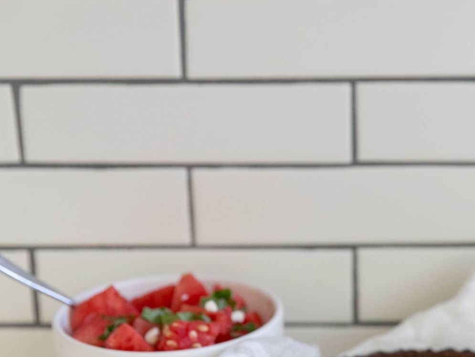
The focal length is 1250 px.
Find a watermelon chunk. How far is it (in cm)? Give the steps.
Location: (101, 307)
Opposite edges: (70, 315), (129, 301)
Span in pixels = √((129 - 70)² + (315 - 301)²) = 61 px
Physical span ≈ 3.9 cm
Depth = focal length · physical span / span in pixels = 1250 · 3.9 / 61 = 79.9 cm
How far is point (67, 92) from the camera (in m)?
0.831
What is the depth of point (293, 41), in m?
0.820
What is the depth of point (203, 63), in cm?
82.5
